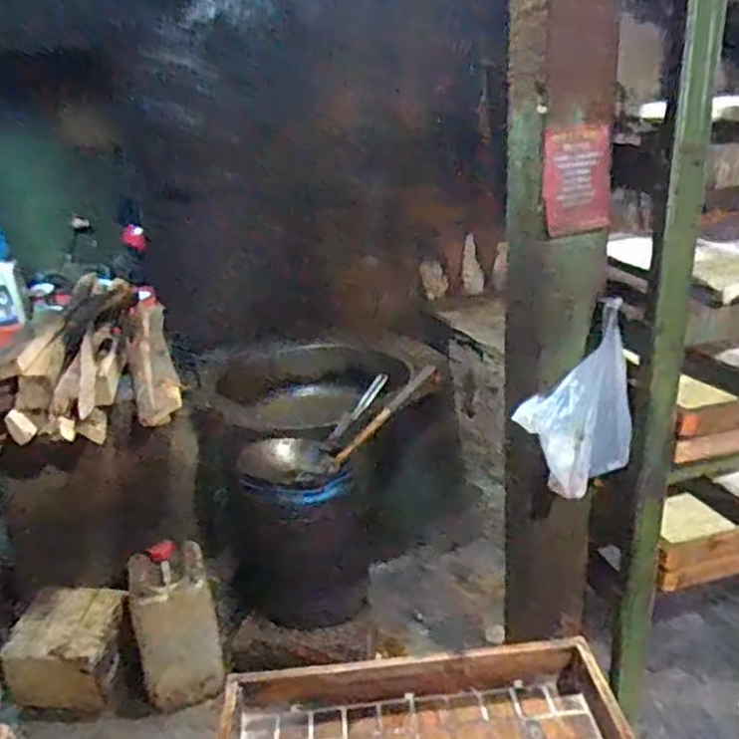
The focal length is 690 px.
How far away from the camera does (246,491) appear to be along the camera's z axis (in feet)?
7.309

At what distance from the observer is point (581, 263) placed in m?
1.451

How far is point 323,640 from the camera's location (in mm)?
2135

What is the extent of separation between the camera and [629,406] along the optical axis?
4.786 feet

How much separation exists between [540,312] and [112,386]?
1.144 meters

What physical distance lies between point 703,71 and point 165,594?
1.747 meters

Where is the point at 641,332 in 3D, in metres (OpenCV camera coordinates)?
(0.551, -0.076, 1.402)

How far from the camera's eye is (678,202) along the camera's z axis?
1.249 meters

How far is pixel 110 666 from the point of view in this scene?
6.251 ft

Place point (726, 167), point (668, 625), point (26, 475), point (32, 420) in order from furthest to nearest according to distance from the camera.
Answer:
point (668, 625) > point (26, 475) > point (32, 420) > point (726, 167)

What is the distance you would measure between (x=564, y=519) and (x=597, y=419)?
0.343m

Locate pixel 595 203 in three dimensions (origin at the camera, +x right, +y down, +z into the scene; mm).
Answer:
(450, -331, 1382)

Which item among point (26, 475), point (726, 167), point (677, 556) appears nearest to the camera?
point (726, 167)

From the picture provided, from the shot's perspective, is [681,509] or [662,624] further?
[662,624]

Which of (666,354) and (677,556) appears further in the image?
(677,556)

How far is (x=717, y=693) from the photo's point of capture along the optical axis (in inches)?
79.68

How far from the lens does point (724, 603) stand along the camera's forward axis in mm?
2430

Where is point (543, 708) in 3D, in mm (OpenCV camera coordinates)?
(261, 510, 1043)

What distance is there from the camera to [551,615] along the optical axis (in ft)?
5.641

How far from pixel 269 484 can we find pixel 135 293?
3.318ft

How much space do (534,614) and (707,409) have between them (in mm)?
664

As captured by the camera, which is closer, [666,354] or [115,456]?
[666,354]

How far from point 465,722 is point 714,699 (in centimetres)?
135.2
